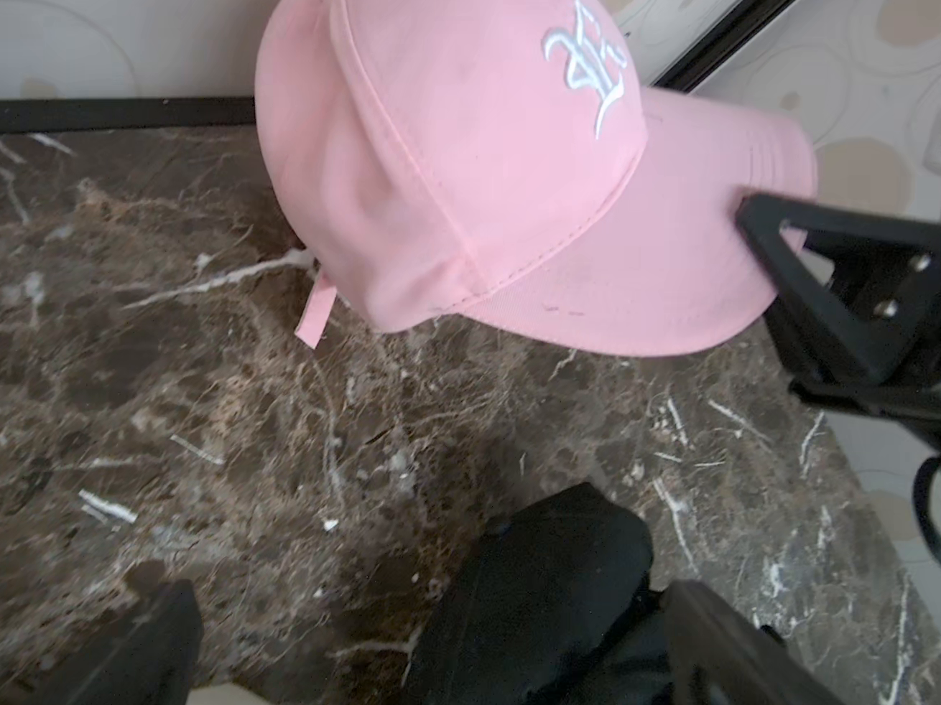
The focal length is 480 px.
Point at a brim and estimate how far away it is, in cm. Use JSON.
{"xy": [656, 285], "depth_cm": 20.8}
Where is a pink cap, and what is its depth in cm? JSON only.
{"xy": [498, 186], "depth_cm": 18.2}
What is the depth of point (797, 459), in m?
0.479
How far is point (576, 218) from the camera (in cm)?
19.6
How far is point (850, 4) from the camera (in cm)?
48.9
